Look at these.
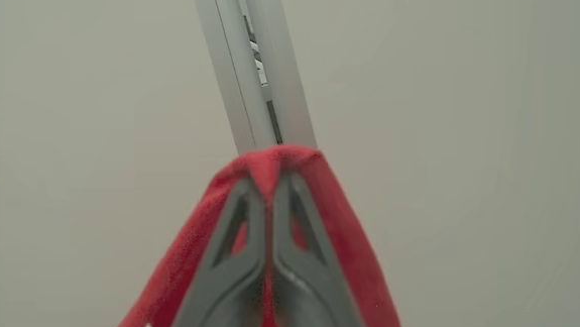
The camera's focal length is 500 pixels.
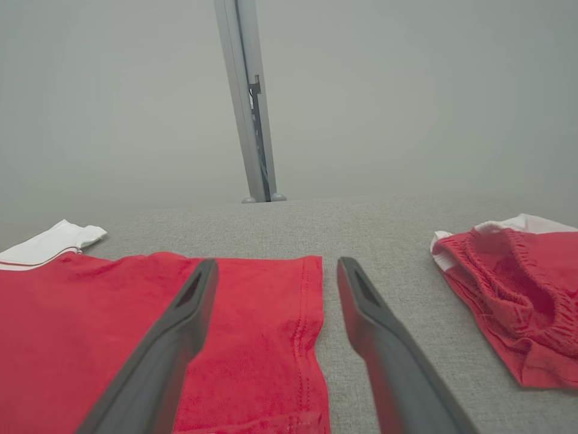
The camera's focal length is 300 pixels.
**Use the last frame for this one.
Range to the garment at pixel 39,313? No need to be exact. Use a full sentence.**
The garment at pixel 39,313 is at a depth of 0.25 m.

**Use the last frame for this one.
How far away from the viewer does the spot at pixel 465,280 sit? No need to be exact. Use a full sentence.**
The z-distance from the camera to the spot at pixel 465,280 is 0.24 m.

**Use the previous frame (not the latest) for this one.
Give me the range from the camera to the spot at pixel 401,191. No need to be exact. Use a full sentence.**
Relative to the camera, the spot at pixel 401,191 sits at a depth of 0.48 m.

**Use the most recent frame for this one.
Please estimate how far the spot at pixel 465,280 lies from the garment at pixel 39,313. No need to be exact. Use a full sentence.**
The actual distance between the spot at pixel 465,280 and the garment at pixel 39,313 is close to 0.37 m.

